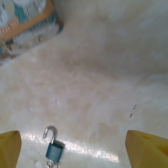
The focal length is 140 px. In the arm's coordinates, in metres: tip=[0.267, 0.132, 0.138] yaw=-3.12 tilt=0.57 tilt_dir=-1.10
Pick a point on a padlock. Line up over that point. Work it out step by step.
Padlock: at (54, 149)
Where the gripper would land: (94, 112)
Gap right in the picture ≈ -0.063 m
Gap up in the picture ≈ -0.061 m
Picture right, in the arm's axes = (cos(yaw), sin(yaw)) = (cos(-3.12), sin(-3.12)) = (-1.000, -0.022)
Picture up, in the arm's axes = (-sin(yaw), cos(yaw)) = (0.022, -1.000)
Move = gap right * picture right + gap up * picture up = -0.063 * (-1.000, -0.022) + (-0.061) * (0.022, -1.000) = (0.062, 0.062) m
Goal = tip + move = (0.267, 0.132) + (0.062, 0.062) = (0.329, 0.194) m
Length of the move = sqrt(0.062^2 + 0.062^2) = 0.088 m
Lined up already (within 0.02 m)? 0.088 >= 0.02, so no
